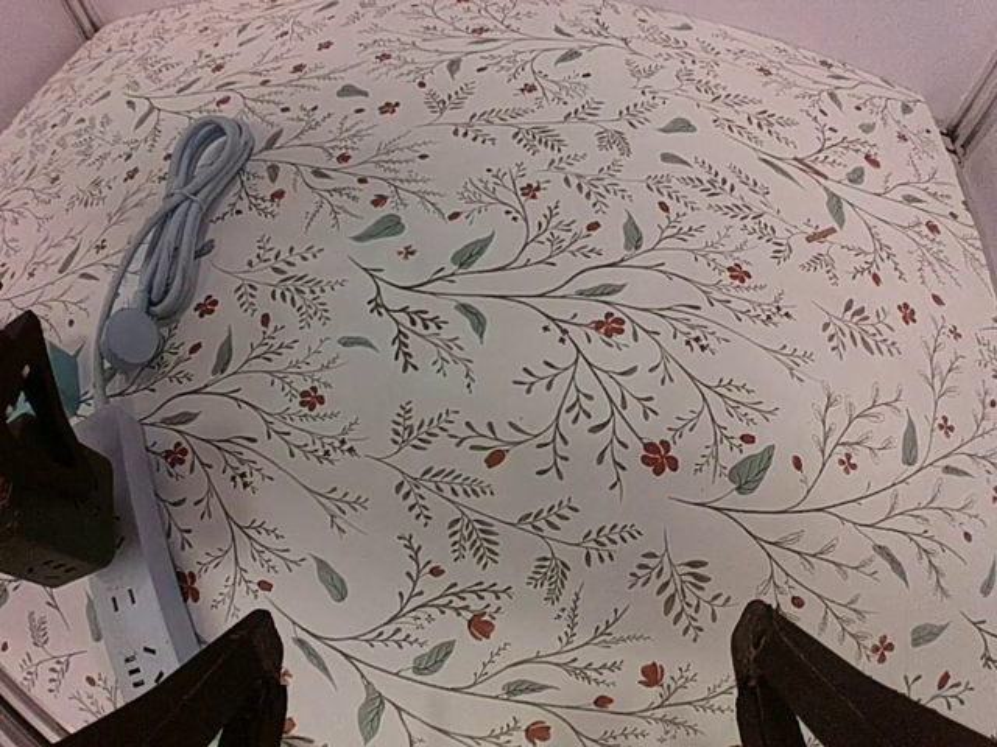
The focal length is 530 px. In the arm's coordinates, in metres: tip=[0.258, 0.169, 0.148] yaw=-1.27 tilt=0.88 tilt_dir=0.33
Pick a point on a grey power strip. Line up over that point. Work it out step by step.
Grey power strip: pixel (144, 618)
Spot straight below the gripper: (518, 622)
Gap right in the image: about -0.176 m
Gap up in the image: about -0.011 m
Image right, in the arm's axes = (cos(yaw), sin(yaw)) = (cos(-1.27), sin(-1.27)) = (0.296, -0.955)
Image up, in the arm's axes = (-sin(yaw), cos(yaw)) = (0.955, 0.296)
Move = gap right * image right + gap up * image up = -0.176 * (0.296, -0.955) + (-0.011) * (0.955, 0.296) = (-0.063, 0.165) m
Goal = tip + move = (0.258, 0.169) + (-0.063, 0.165) = (0.195, 0.334) m
Distance to move = sqrt((-0.063)^2 + 0.165^2) = 0.177 m
Lined up already (within 0.02 m)? 0.177 >= 0.02, so no
